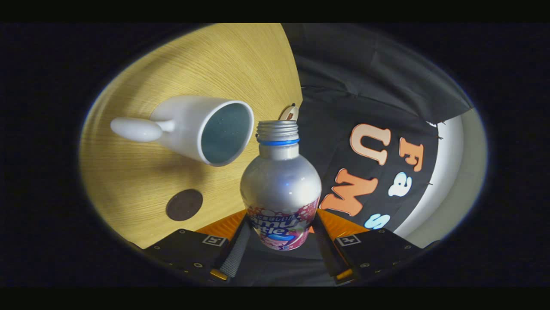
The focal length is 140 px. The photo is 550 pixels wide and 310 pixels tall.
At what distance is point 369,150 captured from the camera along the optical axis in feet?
2.38

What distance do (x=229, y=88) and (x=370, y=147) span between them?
0.84 m

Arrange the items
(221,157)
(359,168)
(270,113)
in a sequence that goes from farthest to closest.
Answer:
(359,168) > (270,113) > (221,157)

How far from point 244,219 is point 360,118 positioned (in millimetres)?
928

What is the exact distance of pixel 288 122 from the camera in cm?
9.1

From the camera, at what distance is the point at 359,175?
735 mm

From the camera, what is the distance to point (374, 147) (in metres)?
0.72

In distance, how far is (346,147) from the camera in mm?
775

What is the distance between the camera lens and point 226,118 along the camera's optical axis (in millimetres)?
164

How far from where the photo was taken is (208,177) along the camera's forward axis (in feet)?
0.88

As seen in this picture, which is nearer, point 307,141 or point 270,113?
point 270,113

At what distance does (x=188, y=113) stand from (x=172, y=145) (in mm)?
44

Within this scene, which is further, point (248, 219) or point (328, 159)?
point (328, 159)

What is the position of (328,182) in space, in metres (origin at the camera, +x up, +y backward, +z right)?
(-0.175, -0.785, 0.295)

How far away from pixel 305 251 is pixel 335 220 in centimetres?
85.4

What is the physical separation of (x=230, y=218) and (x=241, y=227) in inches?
0.81

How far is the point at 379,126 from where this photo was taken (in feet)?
2.33

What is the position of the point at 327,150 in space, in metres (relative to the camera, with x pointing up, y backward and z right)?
(0.051, -0.808, 0.296)

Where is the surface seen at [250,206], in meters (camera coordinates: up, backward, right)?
(-0.043, -0.100, -0.022)

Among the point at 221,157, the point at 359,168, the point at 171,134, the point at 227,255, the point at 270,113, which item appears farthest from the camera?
the point at 359,168

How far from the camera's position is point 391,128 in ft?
2.23

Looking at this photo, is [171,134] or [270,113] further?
[270,113]

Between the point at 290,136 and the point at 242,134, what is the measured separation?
0.10 metres
